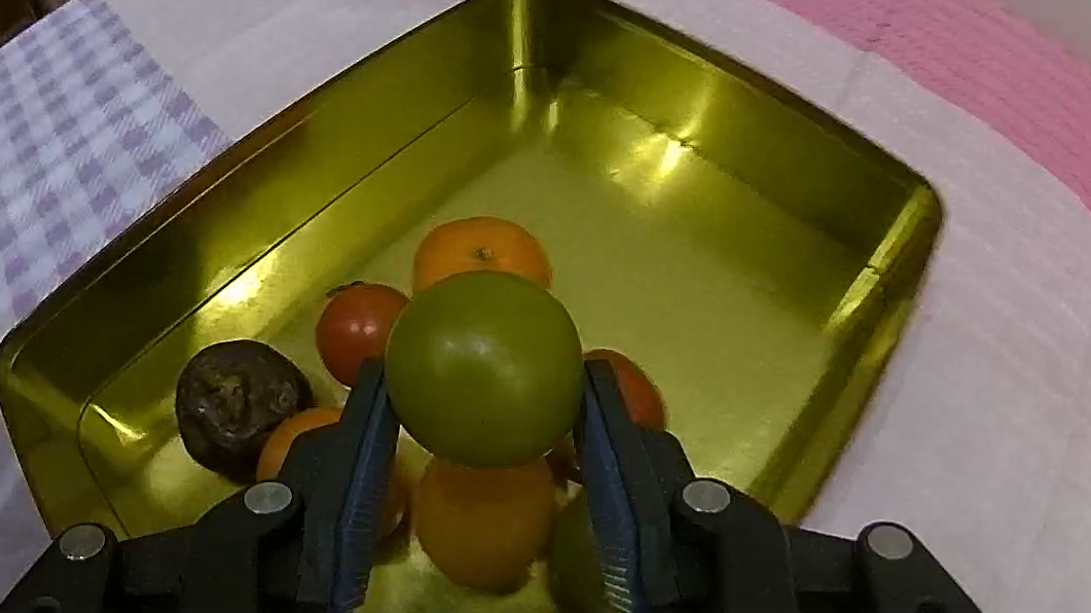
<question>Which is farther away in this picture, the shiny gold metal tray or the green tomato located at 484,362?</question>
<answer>Of the shiny gold metal tray and the green tomato located at 484,362, the camera is farther from the shiny gold metal tray.</answer>
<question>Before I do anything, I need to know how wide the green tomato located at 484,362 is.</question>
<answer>The green tomato located at 484,362 is roughly 0.033 m across.</answer>
